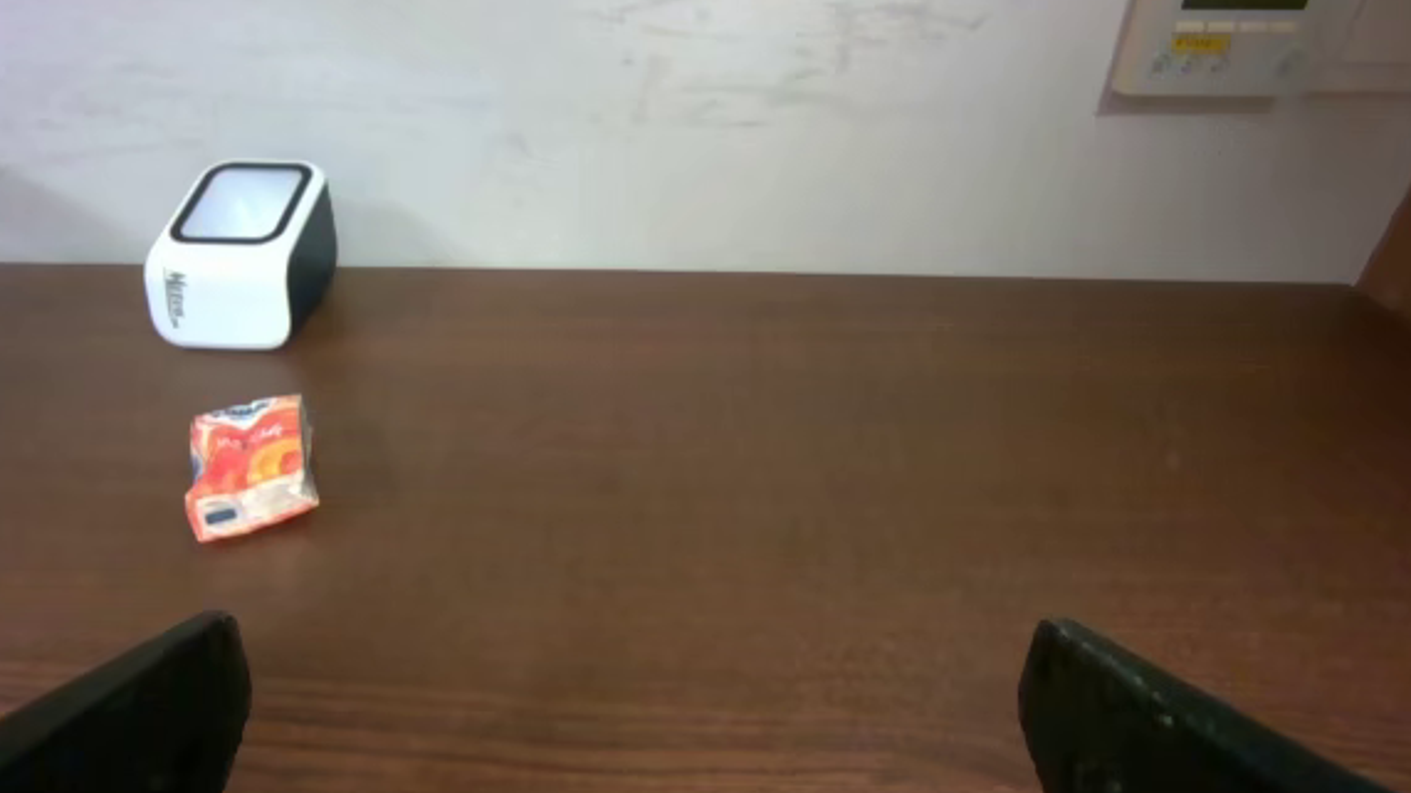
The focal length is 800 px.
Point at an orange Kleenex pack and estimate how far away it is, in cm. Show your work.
Position in the image: (250, 492)
Edge pixels: (194, 481), (306, 453)
Apparent span = √((306 - 194)² + (481 - 453)²) = 115 px
Actual span ≈ 4.9 cm
Distance from the camera = focal length × actual span / apparent span = 800 × 4.9 / 115 = 34.1 cm
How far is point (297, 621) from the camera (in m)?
0.320
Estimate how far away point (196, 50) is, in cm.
55.9
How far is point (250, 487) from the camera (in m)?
0.351
